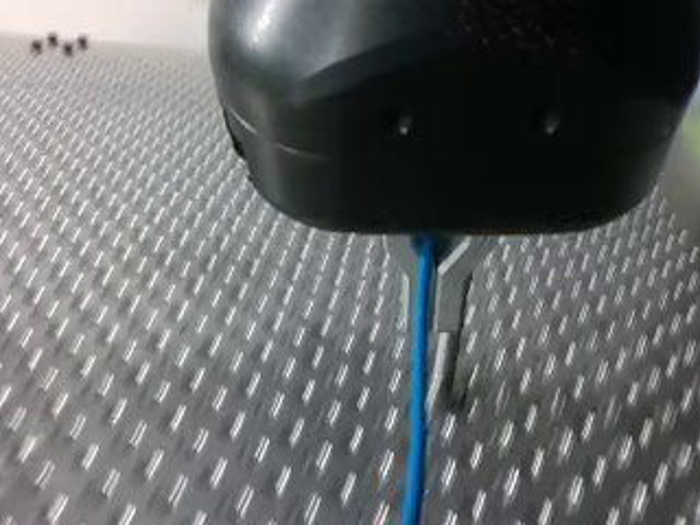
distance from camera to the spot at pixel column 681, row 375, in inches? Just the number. 10.0
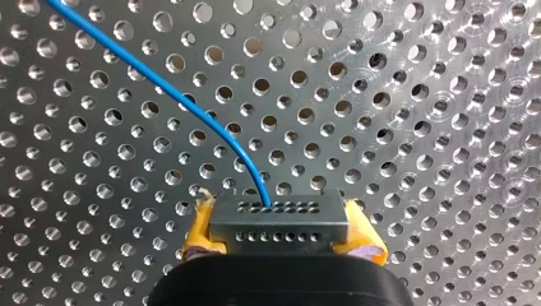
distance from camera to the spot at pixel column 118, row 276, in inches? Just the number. 9.4
